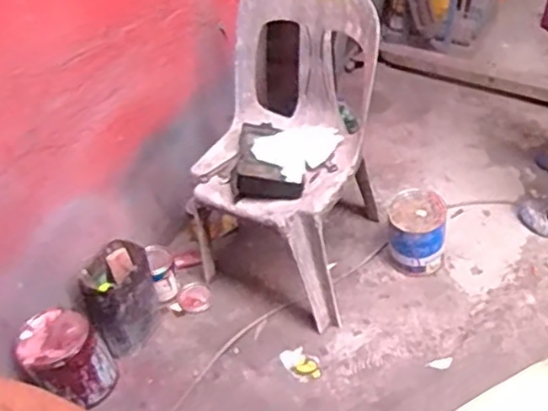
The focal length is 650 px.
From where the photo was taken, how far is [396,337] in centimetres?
172.7

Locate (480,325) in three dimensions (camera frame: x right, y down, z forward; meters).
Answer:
(0.566, 0.330, 1.704)

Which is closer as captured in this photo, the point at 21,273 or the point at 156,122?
the point at 21,273

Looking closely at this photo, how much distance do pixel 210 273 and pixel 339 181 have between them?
57.5 cm

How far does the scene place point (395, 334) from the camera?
1.735 metres

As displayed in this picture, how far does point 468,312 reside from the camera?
1.738 m

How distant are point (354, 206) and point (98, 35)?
904 millimetres

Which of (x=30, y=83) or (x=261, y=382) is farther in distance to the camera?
(x=261, y=382)

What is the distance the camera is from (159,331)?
6.074 feet

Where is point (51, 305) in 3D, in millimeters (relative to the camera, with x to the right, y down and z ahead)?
(-516, 238, 1646)

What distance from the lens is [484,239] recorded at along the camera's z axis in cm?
193.6

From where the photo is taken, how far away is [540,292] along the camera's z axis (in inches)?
68.48

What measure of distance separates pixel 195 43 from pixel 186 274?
674mm

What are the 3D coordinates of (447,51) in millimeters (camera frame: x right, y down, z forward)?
(722, -640, 2605)

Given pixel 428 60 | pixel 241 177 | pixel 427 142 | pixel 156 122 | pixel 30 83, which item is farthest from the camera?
pixel 428 60

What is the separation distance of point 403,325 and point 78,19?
110.3 centimetres

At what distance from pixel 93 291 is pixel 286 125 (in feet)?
2.120

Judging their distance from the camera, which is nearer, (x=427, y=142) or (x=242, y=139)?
(x=242, y=139)

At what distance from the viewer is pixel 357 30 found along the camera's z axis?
5.168 ft

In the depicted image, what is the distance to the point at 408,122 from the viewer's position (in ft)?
7.761

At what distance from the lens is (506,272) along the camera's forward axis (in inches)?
71.83

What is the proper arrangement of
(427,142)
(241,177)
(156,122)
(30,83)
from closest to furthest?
(30,83), (241,177), (156,122), (427,142)

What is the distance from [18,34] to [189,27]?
543 mm
